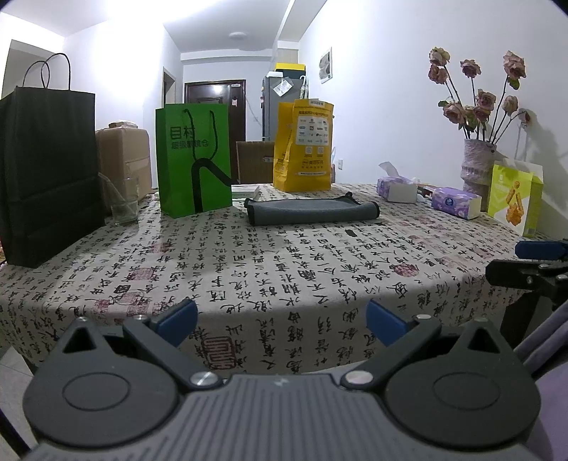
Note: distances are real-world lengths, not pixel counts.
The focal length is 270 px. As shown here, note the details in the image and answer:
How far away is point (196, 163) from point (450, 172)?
1.048 m

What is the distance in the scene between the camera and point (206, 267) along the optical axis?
36.4 centimetres

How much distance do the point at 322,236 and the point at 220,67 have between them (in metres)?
5.105

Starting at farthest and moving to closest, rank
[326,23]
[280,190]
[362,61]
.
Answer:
[326,23] > [362,61] > [280,190]

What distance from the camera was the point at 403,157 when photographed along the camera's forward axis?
1.355m

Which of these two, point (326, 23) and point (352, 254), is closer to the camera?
point (352, 254)

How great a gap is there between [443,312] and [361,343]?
13.3cm

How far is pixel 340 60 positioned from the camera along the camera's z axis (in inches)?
77.80

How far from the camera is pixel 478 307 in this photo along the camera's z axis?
335mm

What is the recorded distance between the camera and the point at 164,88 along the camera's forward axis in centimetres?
343.5

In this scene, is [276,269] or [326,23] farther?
[326,23]

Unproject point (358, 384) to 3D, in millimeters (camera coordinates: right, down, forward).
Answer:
(19, 36, 56)

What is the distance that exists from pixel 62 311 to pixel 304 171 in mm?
769

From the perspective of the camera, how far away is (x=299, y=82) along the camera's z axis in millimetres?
3093

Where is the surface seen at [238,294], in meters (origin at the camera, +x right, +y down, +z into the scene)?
(-0.050, 0.068, 0.299)

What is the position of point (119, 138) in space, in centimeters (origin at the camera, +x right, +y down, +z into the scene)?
(-41.1, -24.7, 54.7)

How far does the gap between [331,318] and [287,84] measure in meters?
3.493

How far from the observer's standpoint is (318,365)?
0.309 meters

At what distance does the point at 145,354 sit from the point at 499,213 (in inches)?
35.38

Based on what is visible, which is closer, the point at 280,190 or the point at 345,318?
the point at 345,318

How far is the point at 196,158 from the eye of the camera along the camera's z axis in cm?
58.9

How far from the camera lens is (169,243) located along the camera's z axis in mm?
444

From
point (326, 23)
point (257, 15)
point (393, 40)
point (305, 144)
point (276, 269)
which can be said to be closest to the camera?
point (276, 269)
